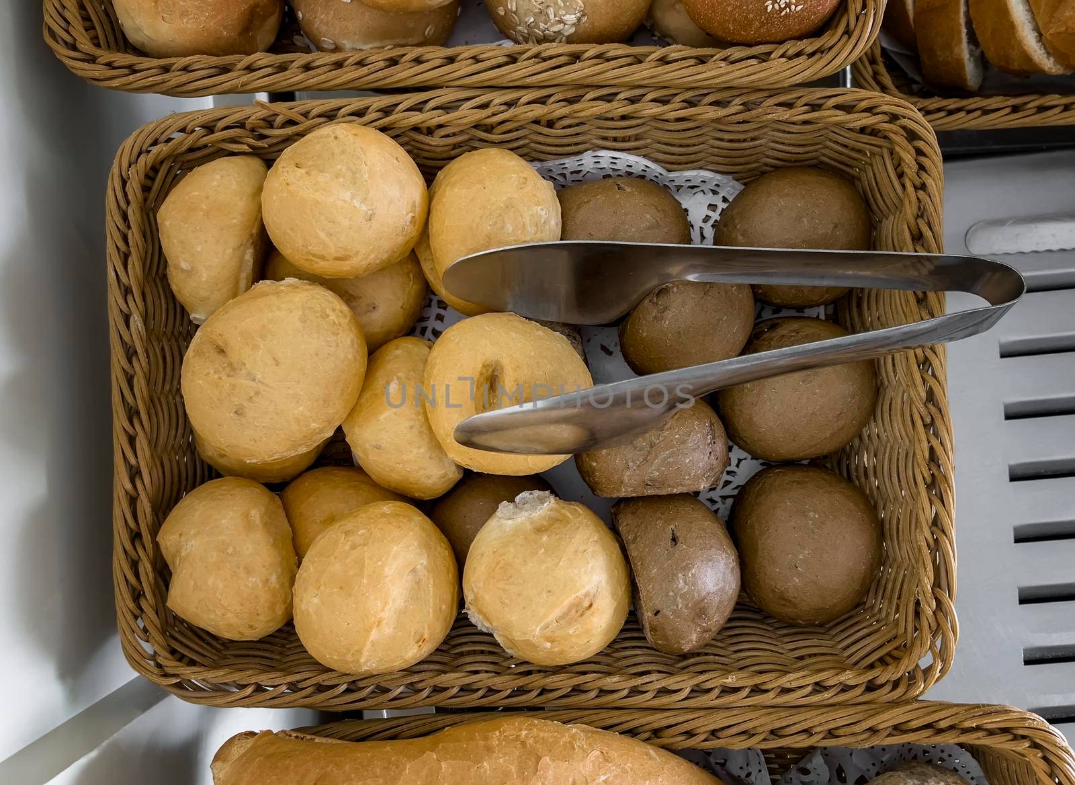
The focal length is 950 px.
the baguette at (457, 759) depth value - 39.6 centimetres.
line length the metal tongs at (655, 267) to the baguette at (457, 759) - 22.6 centimetres.
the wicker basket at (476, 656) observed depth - 43.7 centimetres.
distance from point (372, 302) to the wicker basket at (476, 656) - 17.1 centimetres.
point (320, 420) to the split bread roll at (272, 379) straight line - 2.8 centimetres.
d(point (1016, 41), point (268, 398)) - 39.3 centimetres.
